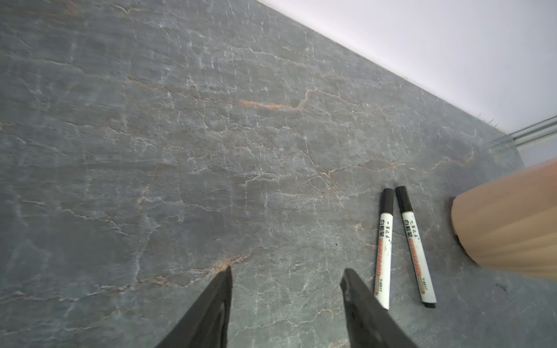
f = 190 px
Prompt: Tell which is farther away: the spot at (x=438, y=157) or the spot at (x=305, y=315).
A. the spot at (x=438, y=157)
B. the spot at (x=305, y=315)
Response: A

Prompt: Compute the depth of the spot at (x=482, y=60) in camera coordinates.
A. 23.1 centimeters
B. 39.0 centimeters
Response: B

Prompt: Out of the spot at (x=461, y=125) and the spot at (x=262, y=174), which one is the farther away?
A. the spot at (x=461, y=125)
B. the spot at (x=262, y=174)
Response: A

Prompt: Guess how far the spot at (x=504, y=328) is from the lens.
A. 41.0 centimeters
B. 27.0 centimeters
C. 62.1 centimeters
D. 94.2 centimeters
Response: B

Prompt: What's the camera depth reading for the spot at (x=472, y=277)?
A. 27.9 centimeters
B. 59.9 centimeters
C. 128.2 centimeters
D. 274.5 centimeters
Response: A

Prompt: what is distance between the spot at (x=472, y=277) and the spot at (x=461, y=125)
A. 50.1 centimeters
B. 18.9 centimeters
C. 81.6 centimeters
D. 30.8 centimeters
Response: D

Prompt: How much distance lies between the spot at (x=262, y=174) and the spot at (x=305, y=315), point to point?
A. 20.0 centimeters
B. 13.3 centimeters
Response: B

